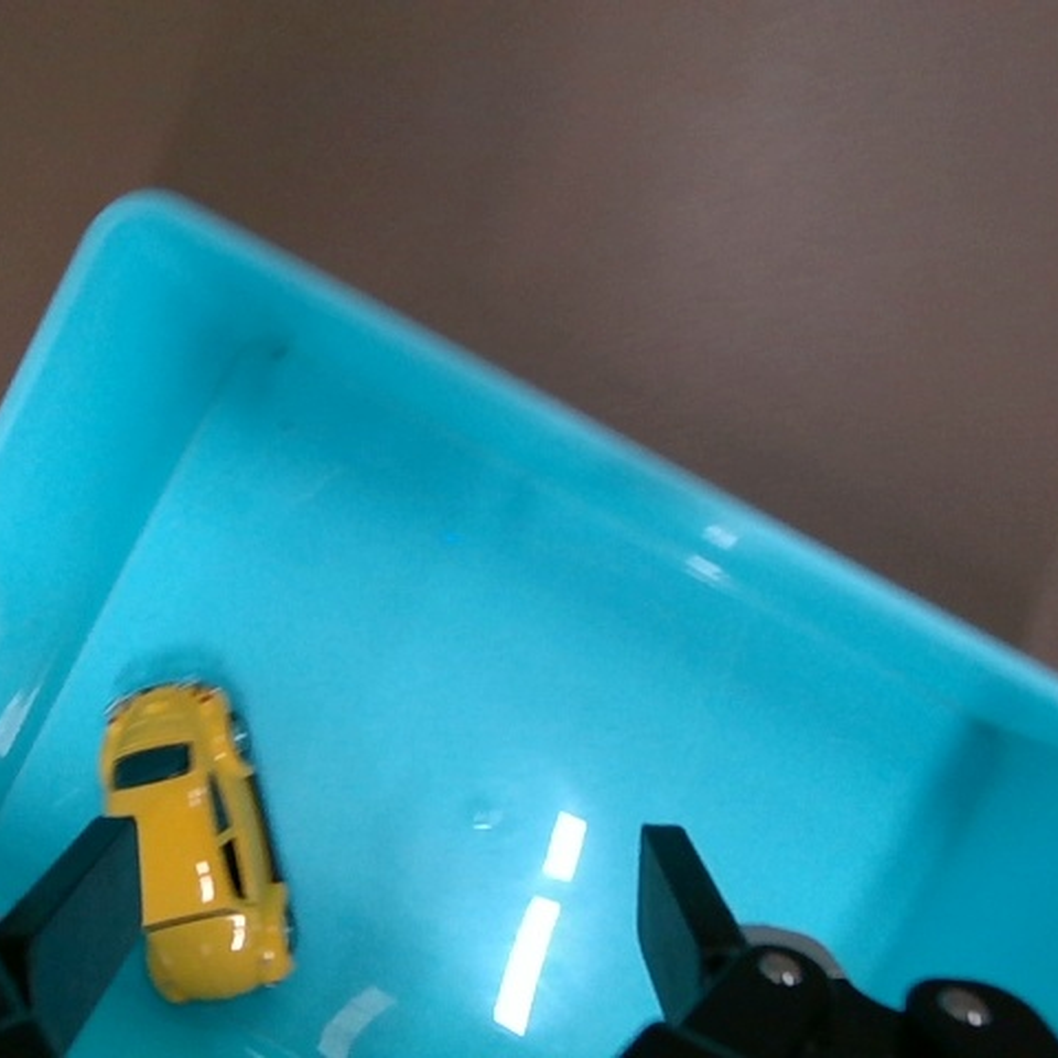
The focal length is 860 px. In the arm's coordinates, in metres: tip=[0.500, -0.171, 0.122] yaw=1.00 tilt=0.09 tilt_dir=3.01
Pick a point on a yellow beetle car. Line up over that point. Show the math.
Yellow beetle car: pixel (175, 761)
Where the gripper would land: (434, 691)
Offset right in the picture ≈ -0.081 m
Offset up in the picture ≈ -0.015 m
Picture right, in the arm's axes = (cos(yaw), sin(yaw)) = (cos(1.00), sin(1.00)) = (0.540, 0.841)
Picture up, in the arm's axes = (-sin(yaw), cos(yaw)) = (-0.841, 0.540)
Move = offset right × picture right + offset up × picture up = -0.081 × (0.540, 0.841) + (-0.015) × (-0.841, 0.540) = (-0.031, -0.076) m
Goal = tip + move = (0.500, -0.171) + (-0.031, -0.076) = (0.469, -0.247) m
Length of the move = √((-0.031)² + (-0.076)²) = 0.082 m
Lined up before the move (within 0.02 m)? 0.082 ≥ 0.02, so no
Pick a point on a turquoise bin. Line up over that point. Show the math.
Turquoise bin: pixel (488, 629)
Where the gripper would land: (434, 691)
Offset right in the picture ≈ 0.019 m
Offset up in the picture ≈ 0.022 m
Picture right, in the arm's axes = (cos(yaw), sin(yaw)) = (cos(1.00), sin(1.00)) = (0.540, 0.841)
Picture up, in the arm's axes = (-sin(yaw), cos(yaw)) = (-0.841, 0.540)
Move = offset right × picture right + offset up × picture up = 0.019 × (0.540, 0.841) + 0.022 × (-0.841, 0.540) = (-0.008, 0.028) m
Goal = tip + move = (0.500, -0.171) + (-0.008, 0.028) = (0.492, -0.143) m
Length of the move = √((-0.008)² + 0.028²) = 0.029 m
Lined up before the move (within 0.02 m)? 0.029 ≥ 0.02, so no
